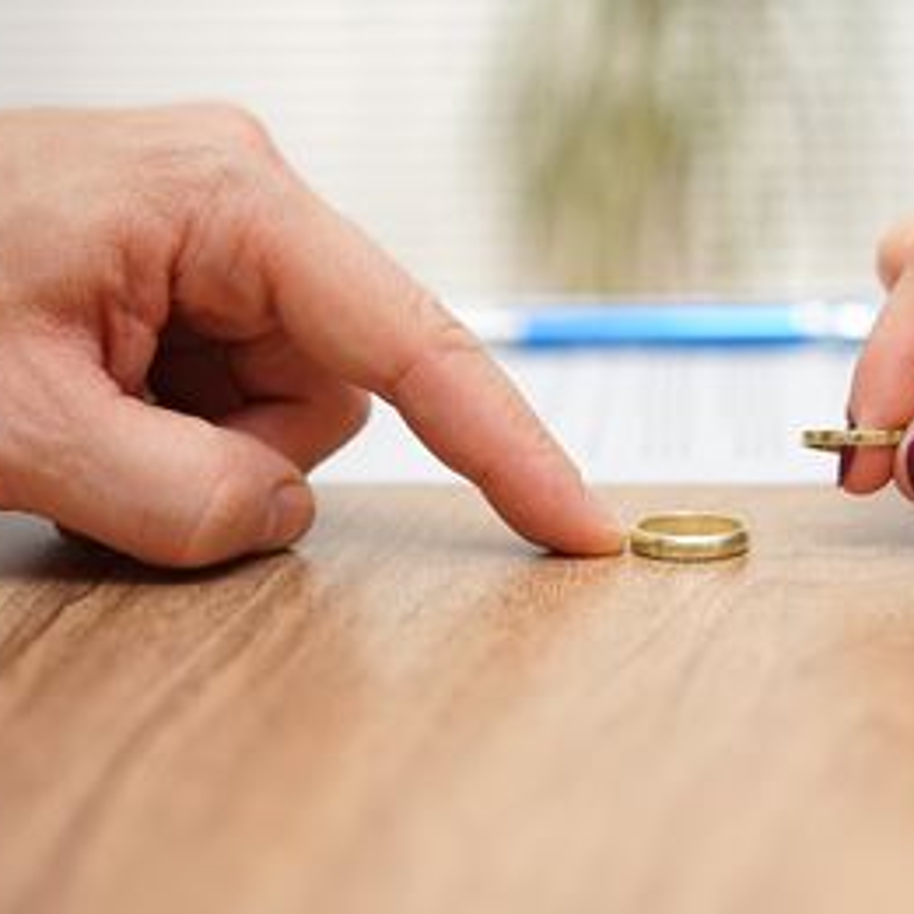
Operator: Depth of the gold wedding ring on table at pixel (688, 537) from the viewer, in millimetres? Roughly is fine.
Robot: 515
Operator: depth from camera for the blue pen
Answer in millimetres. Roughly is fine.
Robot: 882
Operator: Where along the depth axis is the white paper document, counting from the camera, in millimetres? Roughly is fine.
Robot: 691
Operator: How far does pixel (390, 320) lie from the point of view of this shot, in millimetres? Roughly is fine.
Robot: 511
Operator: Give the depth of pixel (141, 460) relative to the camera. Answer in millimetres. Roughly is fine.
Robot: 494
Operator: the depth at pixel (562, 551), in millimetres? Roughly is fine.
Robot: 518
